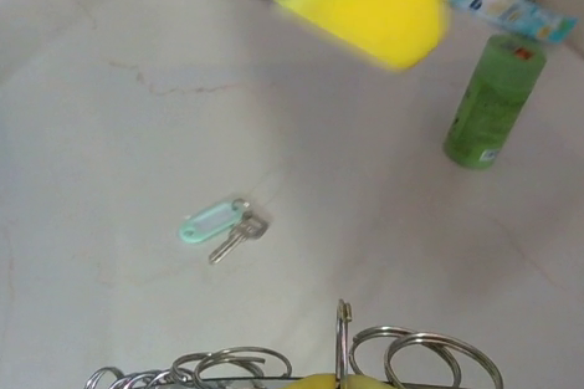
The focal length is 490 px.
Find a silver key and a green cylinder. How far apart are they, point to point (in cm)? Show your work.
Silver key: at (254, 226), depth ≈ 35.6 cm
Green cylinder: at (510, 65), depth ≈ 37.4 cm
Difference across the image ≈ 23.0 cm
Depth difference = 37.4 - 35.6 = 1.8 cm
Straight-line distance = √(difference across the image² + depth difference²) = √(23.0² + 1.8²) = 23.1 cm
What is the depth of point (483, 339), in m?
0.324
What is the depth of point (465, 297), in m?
0.346
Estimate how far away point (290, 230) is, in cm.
36.0
